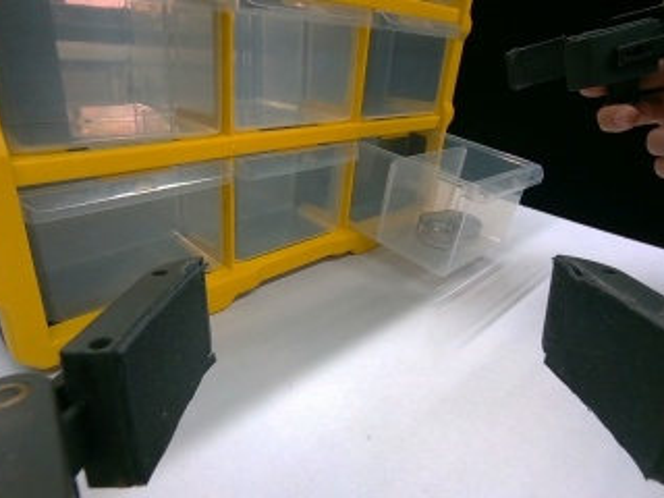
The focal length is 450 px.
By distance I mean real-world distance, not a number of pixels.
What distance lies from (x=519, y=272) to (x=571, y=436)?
0.659 feet

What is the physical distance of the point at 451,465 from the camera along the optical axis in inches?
8.81

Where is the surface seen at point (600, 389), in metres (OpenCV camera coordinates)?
(0.052, 0.027, 0.085)

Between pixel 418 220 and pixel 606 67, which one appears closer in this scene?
pixel 606 67

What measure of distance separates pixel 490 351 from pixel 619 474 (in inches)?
4.01

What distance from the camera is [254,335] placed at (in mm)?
300

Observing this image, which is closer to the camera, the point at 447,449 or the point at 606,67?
the point at 606,67

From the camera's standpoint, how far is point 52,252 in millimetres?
238

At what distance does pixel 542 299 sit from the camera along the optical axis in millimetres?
381

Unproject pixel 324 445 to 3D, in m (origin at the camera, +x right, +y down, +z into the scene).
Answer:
(-0.004, 0.099, 0.227)

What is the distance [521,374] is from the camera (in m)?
0.29

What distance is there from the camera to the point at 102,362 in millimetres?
61

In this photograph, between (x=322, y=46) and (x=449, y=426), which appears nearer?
(x=449, y=426)

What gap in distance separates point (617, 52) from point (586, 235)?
1.254 ft

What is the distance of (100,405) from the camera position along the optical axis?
0.06m

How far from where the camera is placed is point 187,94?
0.26 m

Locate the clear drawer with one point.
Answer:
(447, 204)

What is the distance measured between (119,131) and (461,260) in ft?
0.85
